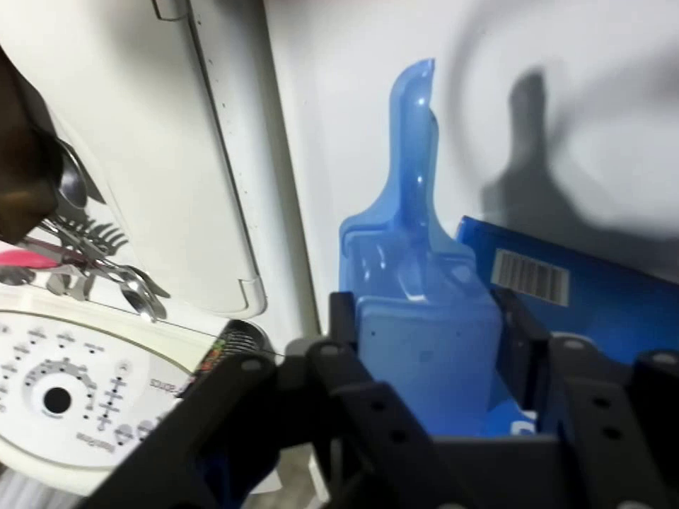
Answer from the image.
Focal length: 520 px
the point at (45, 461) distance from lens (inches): 20.1
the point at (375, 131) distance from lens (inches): 11.3
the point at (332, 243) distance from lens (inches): 14.2
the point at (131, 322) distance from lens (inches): 20.9
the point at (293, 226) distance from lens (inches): 14.4
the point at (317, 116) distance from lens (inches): 11.5
